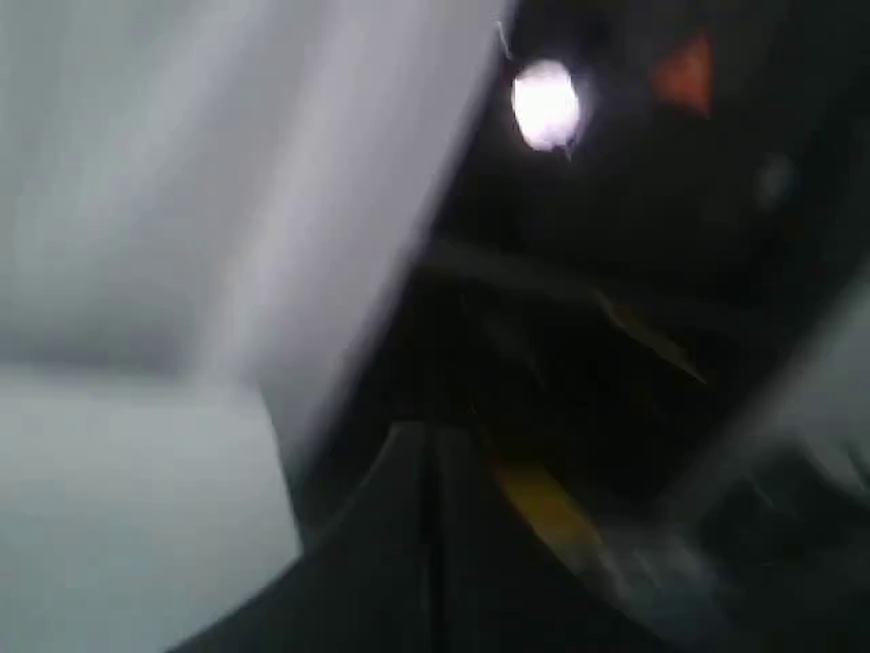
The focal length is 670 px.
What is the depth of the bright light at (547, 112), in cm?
130.1
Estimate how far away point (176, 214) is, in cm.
80.3
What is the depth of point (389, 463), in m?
0.099
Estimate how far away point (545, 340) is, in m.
1.932
